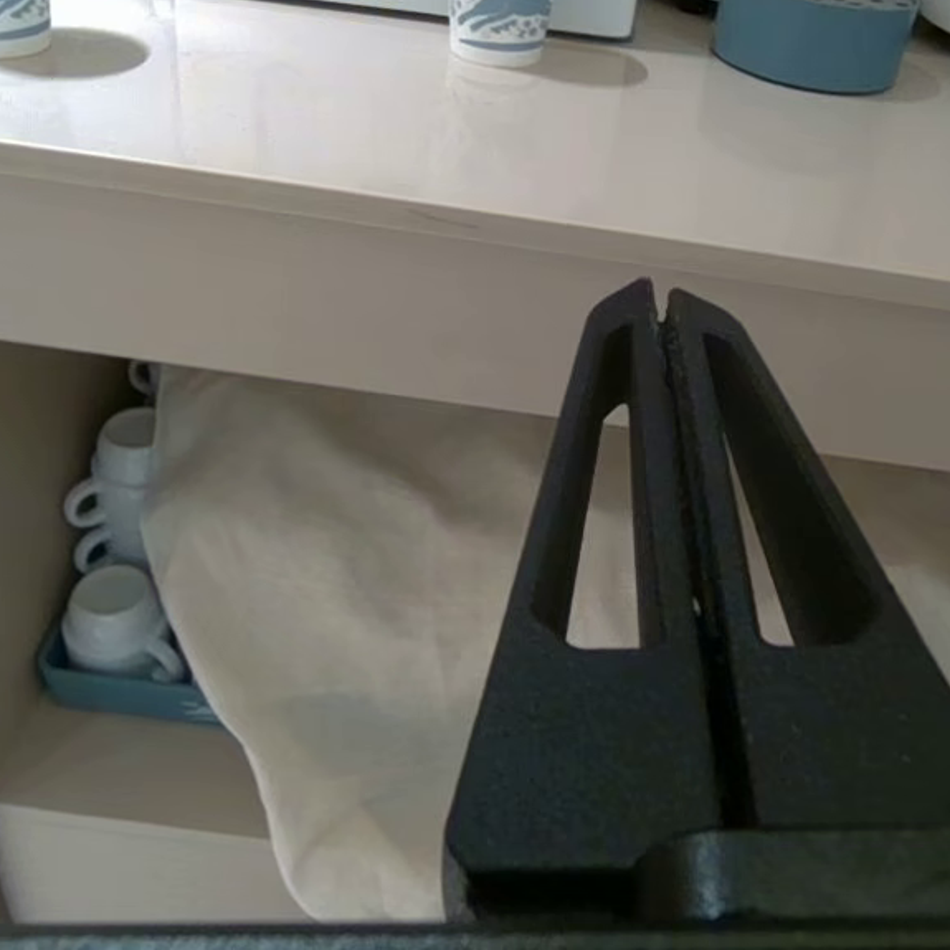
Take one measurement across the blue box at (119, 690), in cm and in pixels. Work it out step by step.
Physical size ≈ 12.6 cm
Opposite edges: (38, 657), (202, 724)
Size in the image = √((202 - 38)² + (724 - 657)²) = 177 px
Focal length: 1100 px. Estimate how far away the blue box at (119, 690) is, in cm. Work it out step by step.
Depth = focal length · physical size / size in the image = 1100 · 12.6 / 177 = 78.3 cm
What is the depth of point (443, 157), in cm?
49.6
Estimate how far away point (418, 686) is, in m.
0.750
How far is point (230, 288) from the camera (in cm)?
48.5
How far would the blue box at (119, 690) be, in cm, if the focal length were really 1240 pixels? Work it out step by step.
Depth = focal length · physical size / size in the image = 1240 · 12.6 / 177 = 88.3 cm
